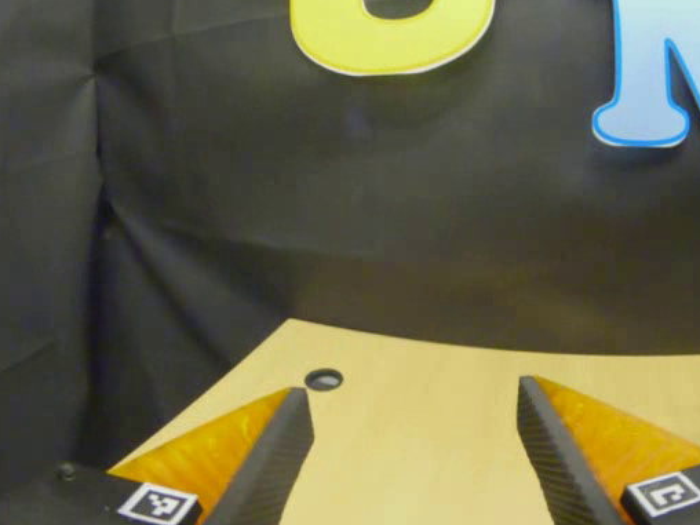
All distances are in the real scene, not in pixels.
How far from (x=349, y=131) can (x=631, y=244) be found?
0.423 meters

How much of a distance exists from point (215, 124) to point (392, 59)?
31.8 cm

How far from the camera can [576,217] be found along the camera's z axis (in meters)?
0.509

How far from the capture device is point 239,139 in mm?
656

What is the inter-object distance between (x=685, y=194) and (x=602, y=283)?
17.7cm

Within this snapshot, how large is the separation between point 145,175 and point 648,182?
0.837 m

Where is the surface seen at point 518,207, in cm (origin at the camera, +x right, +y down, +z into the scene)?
(21.7, -7.7, 53.4)

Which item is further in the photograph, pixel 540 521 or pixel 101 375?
pixel 101 375

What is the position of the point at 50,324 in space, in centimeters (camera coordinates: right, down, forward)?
(-60.0, 16.6, 73.1)

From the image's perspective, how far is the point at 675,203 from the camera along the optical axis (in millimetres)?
447

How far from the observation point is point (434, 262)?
61.4 cm

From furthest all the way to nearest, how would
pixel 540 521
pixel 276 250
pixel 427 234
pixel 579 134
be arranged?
1. pixel 276 250
2. pixel 427 234
3. pixel 579 134
4. pixel 540 521

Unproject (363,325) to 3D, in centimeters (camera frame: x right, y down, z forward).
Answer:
(2.0, 11.8, 71.5)

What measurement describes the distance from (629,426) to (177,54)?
0.803 meters

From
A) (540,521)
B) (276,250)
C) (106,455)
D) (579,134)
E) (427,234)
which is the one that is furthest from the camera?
(106,455)

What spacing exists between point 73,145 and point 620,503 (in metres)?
0.966

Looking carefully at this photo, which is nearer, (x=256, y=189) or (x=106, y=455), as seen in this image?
(x=256, y=189)

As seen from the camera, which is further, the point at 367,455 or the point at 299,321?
the point at 299,321

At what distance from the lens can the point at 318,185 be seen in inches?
24.92

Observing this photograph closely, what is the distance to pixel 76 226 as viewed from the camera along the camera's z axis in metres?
0.778

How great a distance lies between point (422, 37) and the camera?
1.589 feet

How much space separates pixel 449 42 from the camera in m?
0.474

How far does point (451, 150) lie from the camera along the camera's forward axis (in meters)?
0.538
